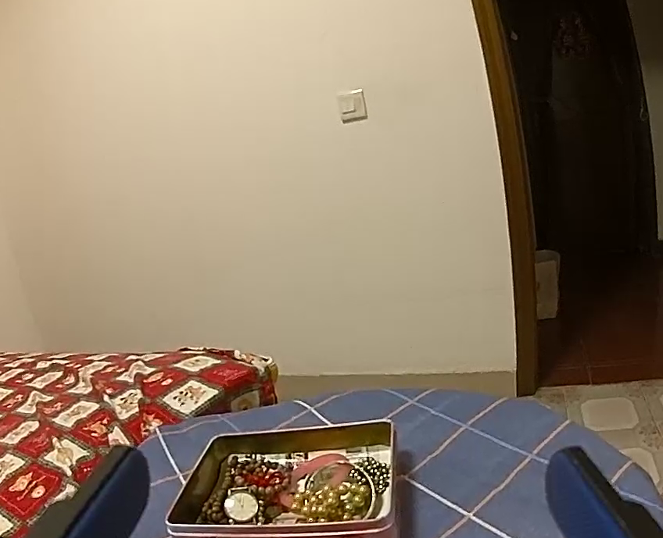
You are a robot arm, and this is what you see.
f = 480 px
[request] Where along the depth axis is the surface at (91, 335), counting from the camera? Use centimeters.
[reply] I'd say 207.1 centimeters.
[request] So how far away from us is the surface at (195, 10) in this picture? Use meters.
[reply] Estimated at 1.514 meters.
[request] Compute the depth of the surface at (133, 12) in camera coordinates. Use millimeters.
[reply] That's 1580 millimeters.
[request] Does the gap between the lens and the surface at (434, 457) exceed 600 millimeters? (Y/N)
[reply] N.
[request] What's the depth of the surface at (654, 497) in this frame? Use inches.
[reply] I'd say 11.5 inches.
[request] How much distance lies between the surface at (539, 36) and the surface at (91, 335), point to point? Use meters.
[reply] Approximately 3.023 meters.
